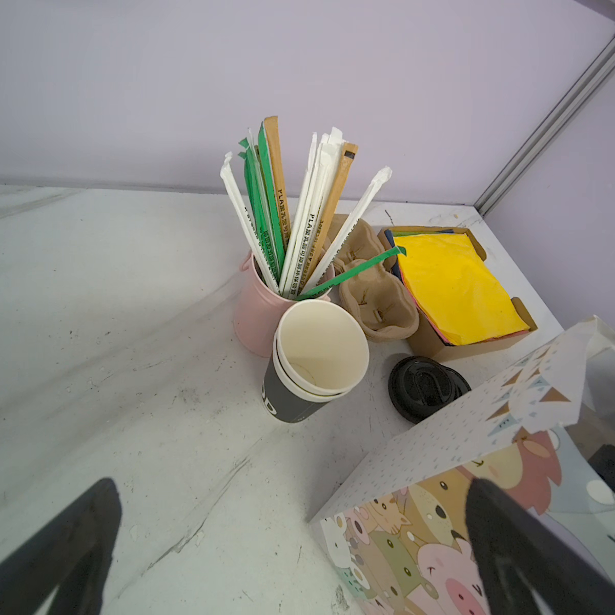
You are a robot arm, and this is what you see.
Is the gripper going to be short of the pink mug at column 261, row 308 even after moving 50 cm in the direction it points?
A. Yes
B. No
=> B.
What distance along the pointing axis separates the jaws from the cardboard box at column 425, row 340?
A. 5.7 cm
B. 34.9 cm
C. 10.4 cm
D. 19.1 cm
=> B.
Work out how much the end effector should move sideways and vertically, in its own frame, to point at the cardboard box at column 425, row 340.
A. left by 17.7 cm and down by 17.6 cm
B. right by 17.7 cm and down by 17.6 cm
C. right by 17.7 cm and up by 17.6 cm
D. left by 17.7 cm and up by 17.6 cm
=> B.
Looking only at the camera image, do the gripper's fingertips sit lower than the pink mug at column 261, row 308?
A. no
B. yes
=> B.
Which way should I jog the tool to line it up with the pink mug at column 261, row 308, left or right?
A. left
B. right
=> A.
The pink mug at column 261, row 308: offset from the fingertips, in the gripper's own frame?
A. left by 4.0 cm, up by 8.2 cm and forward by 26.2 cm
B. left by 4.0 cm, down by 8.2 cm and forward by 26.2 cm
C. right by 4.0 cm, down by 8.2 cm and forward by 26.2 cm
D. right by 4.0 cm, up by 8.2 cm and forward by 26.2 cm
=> B.
